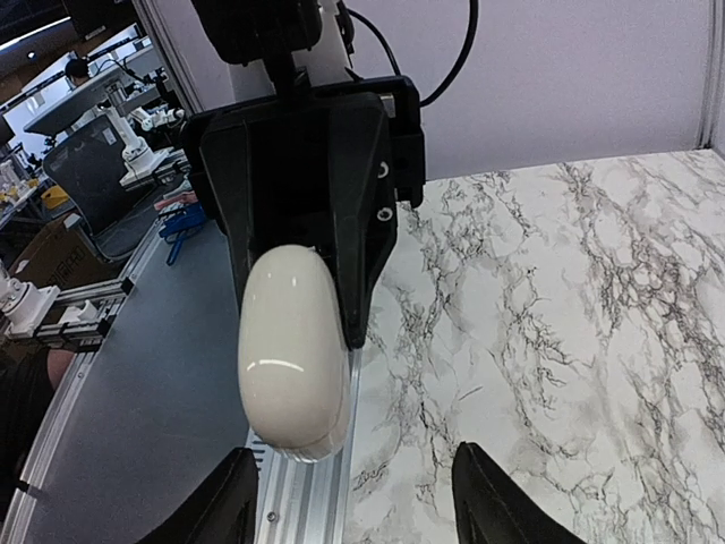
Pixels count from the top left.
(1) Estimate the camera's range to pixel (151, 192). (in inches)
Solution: ~77.6 in.
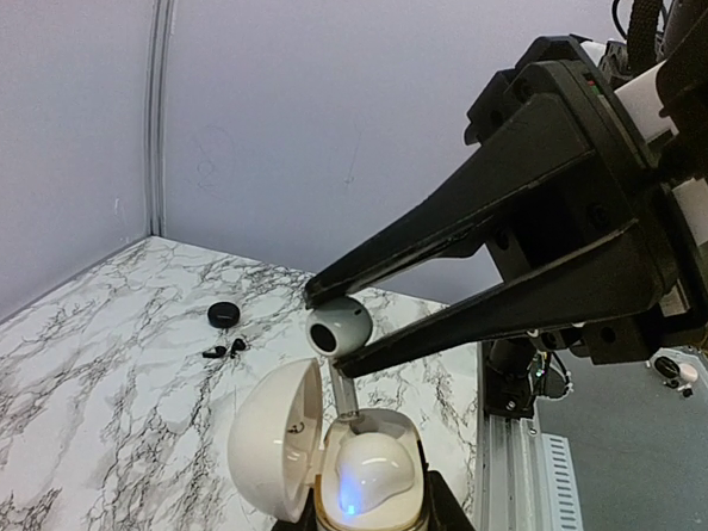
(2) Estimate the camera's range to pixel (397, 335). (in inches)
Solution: ~3.5 in.
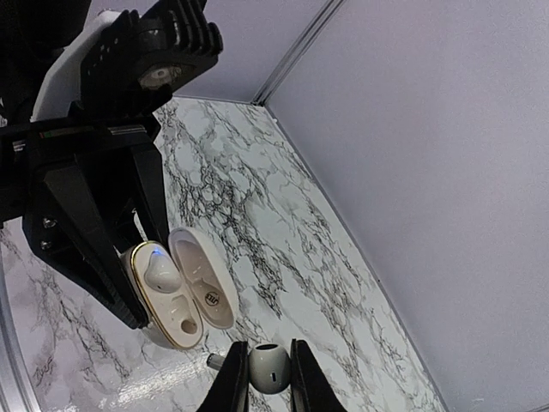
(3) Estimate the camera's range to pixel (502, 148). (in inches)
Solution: ~18.5 in.
